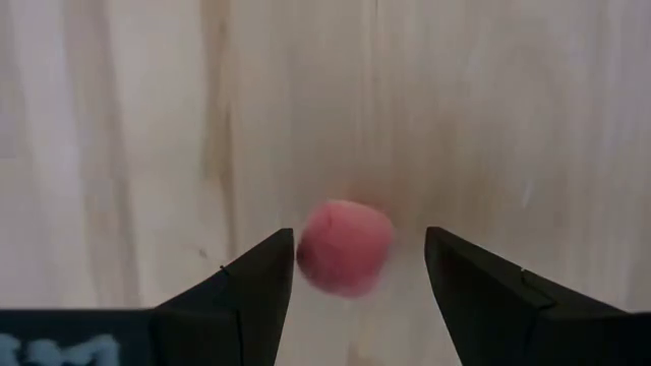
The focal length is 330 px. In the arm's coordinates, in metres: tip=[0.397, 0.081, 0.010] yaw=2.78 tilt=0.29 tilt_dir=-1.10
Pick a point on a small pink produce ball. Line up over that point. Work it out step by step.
Small pink produce ball: pixel (347, 238)
Where the gripper would land: (358, 240)
Gap right in the image ~ -0.004 m
Gap up in the image ~ 0.000 m
Image right, in the arm's axes = (cos(yaw), sin(yaw)) = (cos(2.78), sin(2.78)) = (-0.935, 0.354)
Image up, in the arm's axes = (-sin(yaw), cos(yaw)) = (-0.354, -0.935)
Move = gap right * image right + gap up * image up = -0.004 * (-0.935, 0.354) + 0.000 * (-0.354, -0.935) = (0.004, -0.001) m
Target = tip + move = (0.397, 0.081) + (0.004, -0.001) = (0.401, 0.080) m
Length of the move = sqrt(0.004**2 + (-0.001)**2) = 0.004 m
Lined up already (within 0.02 m)? 0.004 < 0.02, so yes
